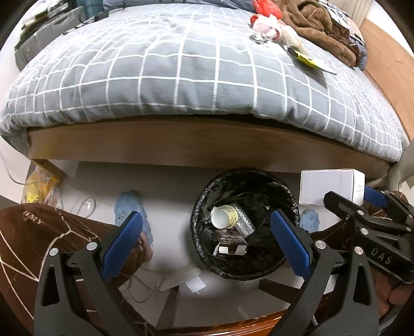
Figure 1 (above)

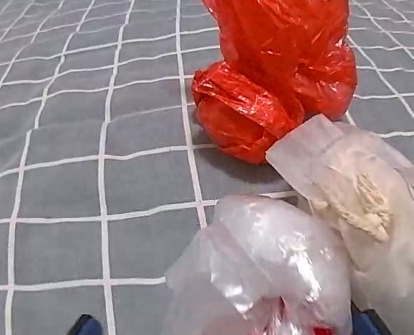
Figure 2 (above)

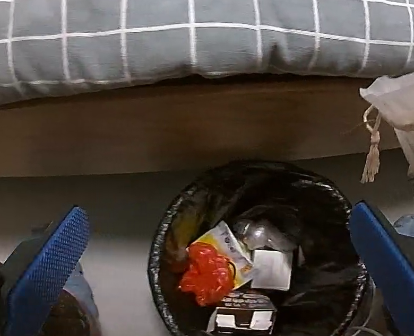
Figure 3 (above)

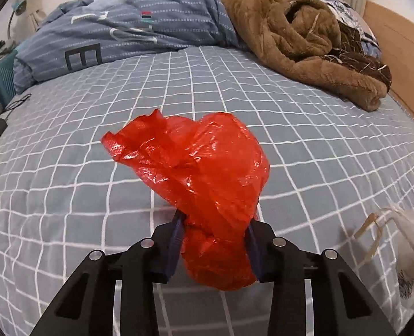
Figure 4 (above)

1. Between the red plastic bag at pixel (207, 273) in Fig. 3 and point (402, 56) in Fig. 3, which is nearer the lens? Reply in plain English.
Point (402, 56) in Fig. 3, by the look of it.
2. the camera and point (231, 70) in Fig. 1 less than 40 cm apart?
yes
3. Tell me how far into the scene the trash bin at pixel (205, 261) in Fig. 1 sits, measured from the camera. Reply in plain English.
It's roughly 30.4 cm from the lens.
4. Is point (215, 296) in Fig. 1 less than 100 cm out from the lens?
yes
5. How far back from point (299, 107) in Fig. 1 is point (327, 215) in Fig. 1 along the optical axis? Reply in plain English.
That's about 45.4 cm.
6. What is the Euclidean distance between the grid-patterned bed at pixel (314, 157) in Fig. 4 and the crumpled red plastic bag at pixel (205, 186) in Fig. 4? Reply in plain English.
roughly 19.5 cm
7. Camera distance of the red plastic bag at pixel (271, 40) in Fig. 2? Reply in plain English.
Roughly 15.3 cm.
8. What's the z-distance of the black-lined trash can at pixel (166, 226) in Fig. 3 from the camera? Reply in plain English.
About 39.8 cm.
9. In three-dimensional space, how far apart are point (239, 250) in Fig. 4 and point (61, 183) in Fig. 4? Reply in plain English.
roughly 21.5 cm
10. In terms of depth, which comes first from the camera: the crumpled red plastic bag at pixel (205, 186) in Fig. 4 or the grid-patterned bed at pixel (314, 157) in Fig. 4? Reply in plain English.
The crumpled red plastic bag sits closer.
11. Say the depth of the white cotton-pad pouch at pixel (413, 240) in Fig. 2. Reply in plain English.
Roughly 10.1 cm from the viewpoint.
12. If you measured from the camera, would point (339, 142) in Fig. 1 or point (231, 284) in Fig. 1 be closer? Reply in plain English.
It's point (339, 142) in Fig. 1.
